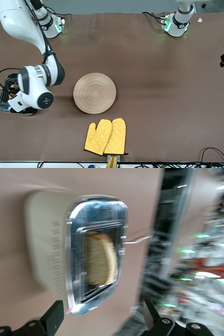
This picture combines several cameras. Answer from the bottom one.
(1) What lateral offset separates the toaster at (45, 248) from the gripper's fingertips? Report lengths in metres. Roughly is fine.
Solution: 0.12 metres to the left
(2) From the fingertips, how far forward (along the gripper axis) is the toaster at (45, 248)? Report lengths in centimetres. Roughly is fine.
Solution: 10 centimetres
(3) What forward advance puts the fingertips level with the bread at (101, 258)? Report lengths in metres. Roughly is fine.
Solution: 0.08 metres
